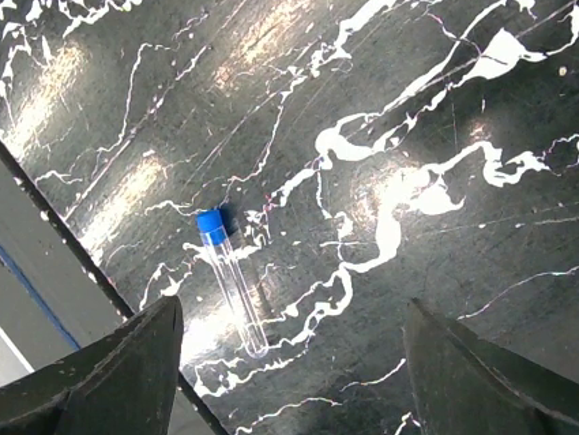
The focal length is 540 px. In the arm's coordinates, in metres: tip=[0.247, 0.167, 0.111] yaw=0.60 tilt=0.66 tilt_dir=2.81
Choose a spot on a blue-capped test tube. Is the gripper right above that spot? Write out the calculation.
Blue-capped test tube: pixel (218, 250)
Where the gripper would land: (392, 208)
Offset right in the image ≈ -0.094 m
Offset up in the image ≈ -0.035 m
Image right, in the arm's axes = (cos(yaw), sin(yaw)) = (cos(0.60), sin(0.60)) = (0.825, 0.565)
Image up, in the arm's axes = (-sin(yaw), cos(yaw)) = (-0.565, 0.825)
Move = offset right × image right + offset up × image up = -0.094 × (0.825, 0.565) + (-0.035) × (-0.565, 0.825) = (-0.058, -0.082) m
Target = tip + move = (0.247, 0.167) + (-0.058, -0.082) = (0.189, 0.085) m
Distance to move = √((-0.058)² + (-0.082)²) = 0.100 m
Lined up (within 0.02 m)? 0.100 ≥ 0.02, so no
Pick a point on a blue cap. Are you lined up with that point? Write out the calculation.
Blue cap: pixel (209, 220)
Where the gripper would land: (392, 208)
Offset right in the image ≈ -0.092 m
Offset up in the image ≈ -0.014 m
Image right, in the arm's axes = (cos(yaw), sin(yaw)) = (cos(0.60), sin(0.60)) = (0.825, 0.565)
Image up, in the arm's axes = (-sin(yaw), cos(yaw)) = (-0.565, 0.825)
Move = offset right × image right + offset up × image up = -0.092 × (0.825, 0.565) + (-0.014) × (-0.565, 0.825) = (-0.068, -0.064) m
Target = tip + move = (0.247, 0.167) + (-0.068, -0.064) = (0.179, 0.103) m
Distance to move = √((-0.068)² + (-0.064)²) = 0.093 m
Lined up (within 0.02 m)? 0.093 ≥ 0.02, so no
